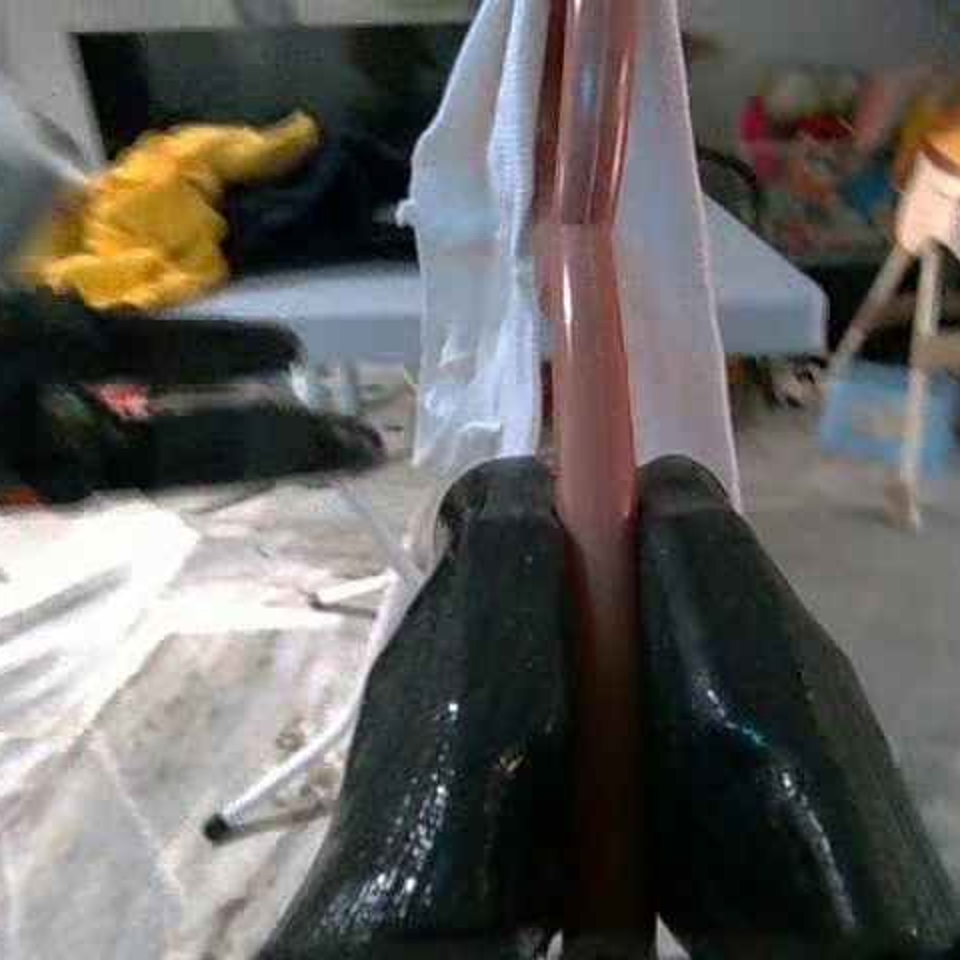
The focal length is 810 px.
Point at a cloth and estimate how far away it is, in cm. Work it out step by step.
Location: (139, 241)
Opposite edges: (125, 152), (225, 258)
Size in the image = sqrt((225 - 125)^2 + (258 - 152)^2) = 146 px
Actual size ≈ 12.1 cm
Depth = focal length * actual size / size in the image = 810 * 12.1 / 146 = 67.1 cm
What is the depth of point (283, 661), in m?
1.311
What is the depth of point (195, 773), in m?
1.120
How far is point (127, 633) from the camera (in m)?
1.391
